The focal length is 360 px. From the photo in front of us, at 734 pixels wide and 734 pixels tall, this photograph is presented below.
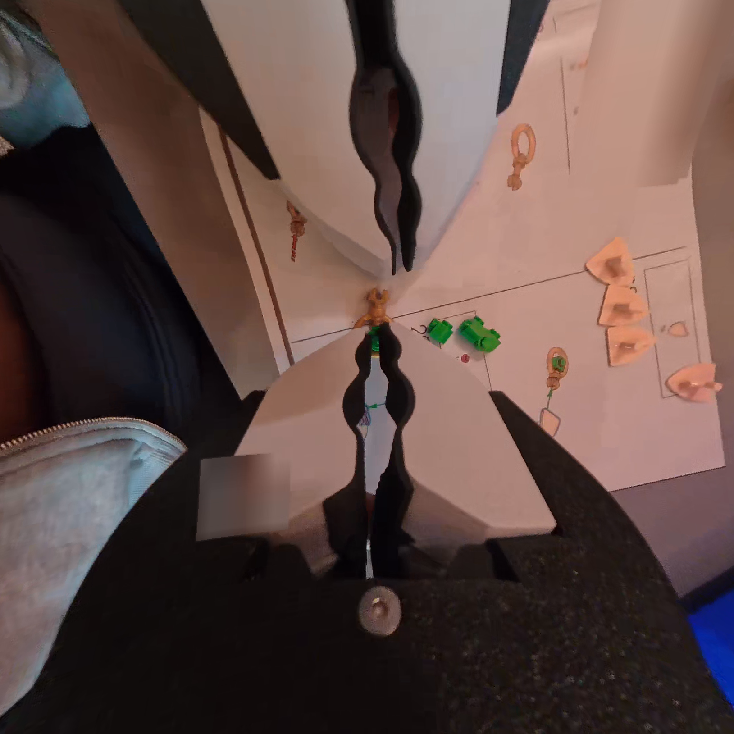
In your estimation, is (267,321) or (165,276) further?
(165,276)

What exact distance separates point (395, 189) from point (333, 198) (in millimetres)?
50

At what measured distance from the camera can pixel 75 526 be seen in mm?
186

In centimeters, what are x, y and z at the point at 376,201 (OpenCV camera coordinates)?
(0.3, -4.9, 10.5)

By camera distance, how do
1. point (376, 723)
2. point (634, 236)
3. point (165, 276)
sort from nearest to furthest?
1. point (376, 723)
2. point (634, 236)
3. point (165, 276)

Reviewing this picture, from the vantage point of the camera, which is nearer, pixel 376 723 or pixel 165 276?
pixel 376 723

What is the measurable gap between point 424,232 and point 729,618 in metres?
0.19

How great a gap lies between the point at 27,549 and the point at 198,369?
14.0cm

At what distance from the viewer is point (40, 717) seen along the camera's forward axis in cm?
4.6

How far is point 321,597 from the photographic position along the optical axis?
5.2 centimetres

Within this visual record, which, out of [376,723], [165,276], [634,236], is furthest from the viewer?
[165,276]

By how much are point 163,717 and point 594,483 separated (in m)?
0.07

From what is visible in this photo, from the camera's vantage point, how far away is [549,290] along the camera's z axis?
14.3 cm

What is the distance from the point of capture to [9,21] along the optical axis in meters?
0.21

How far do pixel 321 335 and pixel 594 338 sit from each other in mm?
113

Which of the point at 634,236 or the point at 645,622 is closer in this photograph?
the point at 645,622

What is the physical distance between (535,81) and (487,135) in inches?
2.47

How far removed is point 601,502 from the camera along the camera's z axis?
67 mm

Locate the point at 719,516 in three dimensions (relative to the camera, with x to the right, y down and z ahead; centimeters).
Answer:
(15.5, 6.5, 15.4)

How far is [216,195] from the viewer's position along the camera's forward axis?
14.5 cm

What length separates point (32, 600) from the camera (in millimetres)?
173

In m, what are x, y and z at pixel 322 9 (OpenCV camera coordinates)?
(-0.009, -0.071, 0.070)

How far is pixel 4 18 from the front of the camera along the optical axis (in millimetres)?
209
